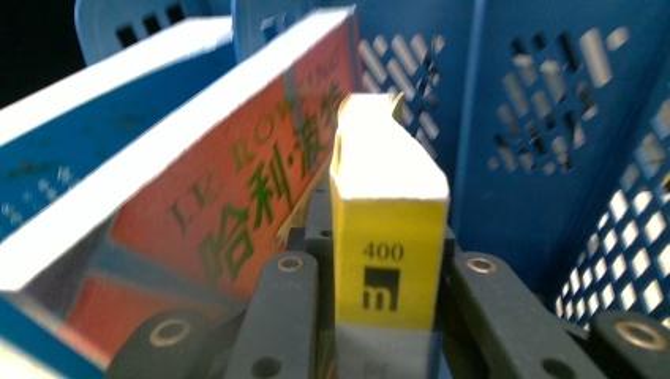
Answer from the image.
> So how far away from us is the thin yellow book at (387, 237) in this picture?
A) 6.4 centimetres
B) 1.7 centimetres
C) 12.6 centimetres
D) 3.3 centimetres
A
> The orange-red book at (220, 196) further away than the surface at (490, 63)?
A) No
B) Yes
A
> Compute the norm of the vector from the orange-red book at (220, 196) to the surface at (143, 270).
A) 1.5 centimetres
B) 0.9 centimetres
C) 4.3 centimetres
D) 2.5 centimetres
D
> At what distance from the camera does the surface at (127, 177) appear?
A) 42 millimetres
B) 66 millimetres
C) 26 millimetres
B
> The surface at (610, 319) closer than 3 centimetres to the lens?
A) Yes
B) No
B
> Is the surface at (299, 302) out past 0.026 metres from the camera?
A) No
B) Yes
B
